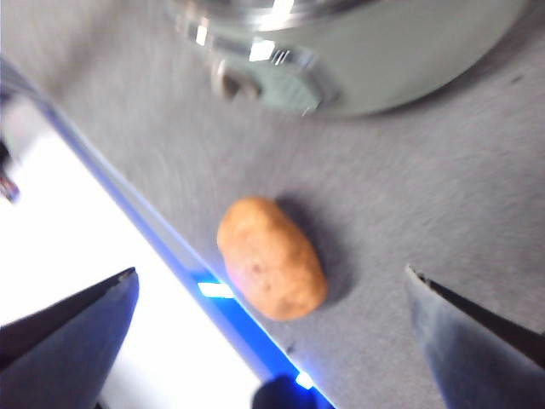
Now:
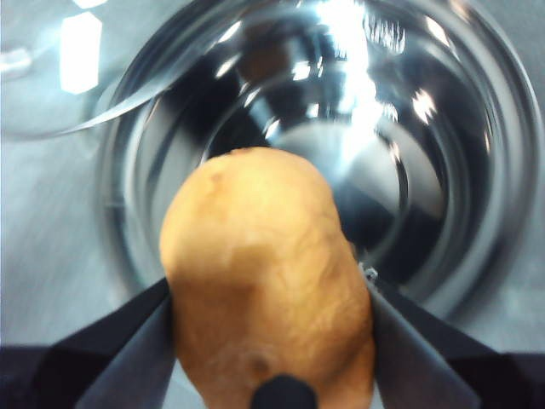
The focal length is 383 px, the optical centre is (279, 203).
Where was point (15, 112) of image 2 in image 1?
out of view
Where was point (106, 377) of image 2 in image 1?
on the gripper
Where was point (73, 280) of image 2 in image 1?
[119, 55]
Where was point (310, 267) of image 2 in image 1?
moved
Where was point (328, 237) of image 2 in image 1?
moved
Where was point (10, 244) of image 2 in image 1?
[72, 25]
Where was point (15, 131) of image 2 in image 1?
out of view
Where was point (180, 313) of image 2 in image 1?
on the gripper
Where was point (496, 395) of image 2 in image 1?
on the gripper
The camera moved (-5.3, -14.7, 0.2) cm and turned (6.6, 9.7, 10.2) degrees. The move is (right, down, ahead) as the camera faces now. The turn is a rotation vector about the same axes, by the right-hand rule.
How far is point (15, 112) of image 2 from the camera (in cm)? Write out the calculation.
Match in image 1: out of view, so can't triangulate
Depth by eye ~ 45.1 cm
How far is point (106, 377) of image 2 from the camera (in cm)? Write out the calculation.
Match in image 1: it moves with the camera, so can't triangulate
Depth by eye ~ 7.5 cm
